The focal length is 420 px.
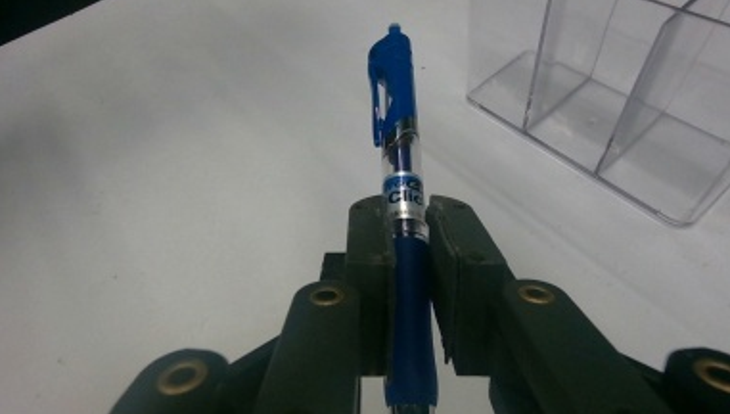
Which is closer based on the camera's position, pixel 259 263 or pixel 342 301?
pixel 342 301

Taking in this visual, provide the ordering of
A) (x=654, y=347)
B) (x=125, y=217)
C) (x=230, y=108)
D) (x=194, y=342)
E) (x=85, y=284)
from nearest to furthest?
(x=654, y=347), (x=194, y=342), (x=85, y=284), (x=125, y=217), (x=230, y=108)

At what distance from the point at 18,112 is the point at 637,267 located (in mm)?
398

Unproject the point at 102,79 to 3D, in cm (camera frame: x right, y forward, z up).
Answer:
(-19.5, 30.9, 9.5)

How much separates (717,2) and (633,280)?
10.3 centimetres

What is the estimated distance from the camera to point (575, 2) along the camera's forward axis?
14.6 centimetres

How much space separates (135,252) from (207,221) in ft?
0.13

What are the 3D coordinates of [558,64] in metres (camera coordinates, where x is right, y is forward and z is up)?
(0.079, 0.169, 0.059)

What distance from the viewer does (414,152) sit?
0.10m

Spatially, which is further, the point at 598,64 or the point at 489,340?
the point at 598,64

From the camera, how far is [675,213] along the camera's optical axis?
0.17 meters

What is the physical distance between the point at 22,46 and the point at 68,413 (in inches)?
13.12

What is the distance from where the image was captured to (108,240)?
22.2cm

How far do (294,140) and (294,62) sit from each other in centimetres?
7.4

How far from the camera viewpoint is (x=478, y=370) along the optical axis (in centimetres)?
7.5

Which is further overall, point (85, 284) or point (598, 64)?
point (85, 284)

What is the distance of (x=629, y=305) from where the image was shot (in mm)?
161

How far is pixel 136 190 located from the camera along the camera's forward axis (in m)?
0.24

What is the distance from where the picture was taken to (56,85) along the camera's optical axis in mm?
315

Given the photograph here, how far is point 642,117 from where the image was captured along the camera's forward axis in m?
0.15

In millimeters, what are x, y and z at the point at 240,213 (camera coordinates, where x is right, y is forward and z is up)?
(-65, 217, -3)

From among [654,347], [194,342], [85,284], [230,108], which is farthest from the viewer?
[230,108]

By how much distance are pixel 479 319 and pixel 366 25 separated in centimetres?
26.5
